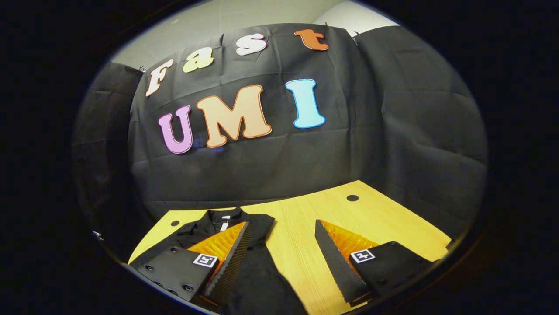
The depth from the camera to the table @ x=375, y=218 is 36.6 centimeters.
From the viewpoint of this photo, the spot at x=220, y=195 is 76.4 centimeters away.
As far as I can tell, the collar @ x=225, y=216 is 52.5 centimeters from the camera.
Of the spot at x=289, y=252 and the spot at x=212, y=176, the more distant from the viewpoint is the spot at x=212, y=176.
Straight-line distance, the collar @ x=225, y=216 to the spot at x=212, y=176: 31.0 centimeters.
